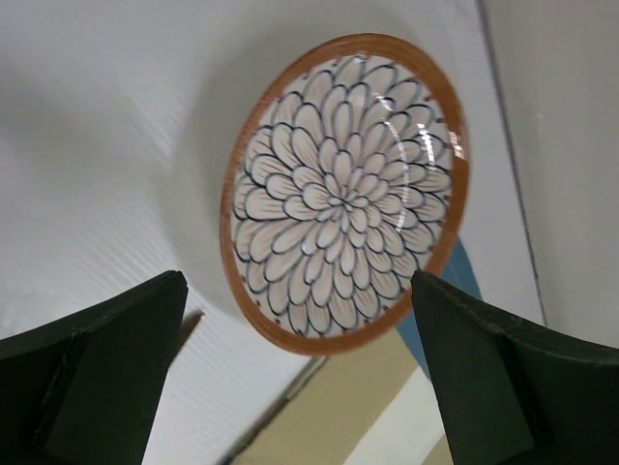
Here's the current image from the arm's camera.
So how far away from us is pixel (604,203) in this picture in centimetres? Format: JSON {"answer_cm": 37.6}
depth of pixel (66,106)
I need it in centimetres. Format: JSON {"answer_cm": 16.8}
Let me know the depth of pixel (502,53). I need it in centimetres. Format: JSON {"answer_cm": 33.4}
What is the true 3D distance from pixel (66,106) to pixel (127,239) in centimetres? Format: JSON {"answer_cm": 6.8}
Depth reading at pixel (82,444) in centimetres? Format: JSON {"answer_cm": 8.4}
As seen in the photo, which lies farther from the camera: pixel (140,384) or pixel (127,239)? Format: JSON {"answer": "pixel (127,239)"}
depth of pixel (10,129)
I need it in centimetres. Format: JSON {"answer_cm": 15.9}
